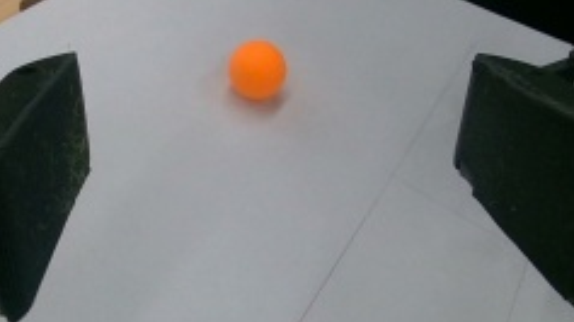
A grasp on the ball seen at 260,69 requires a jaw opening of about 3.9 centimetres.
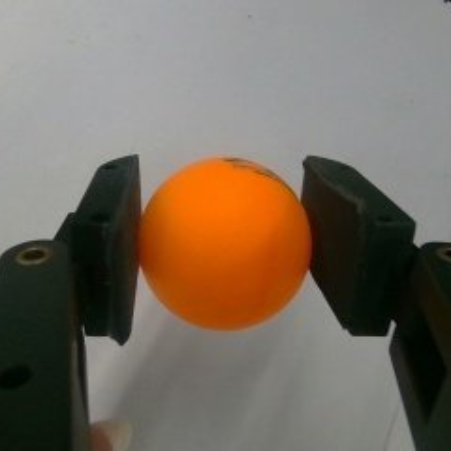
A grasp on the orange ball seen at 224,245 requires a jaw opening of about 3.9 centimetres.
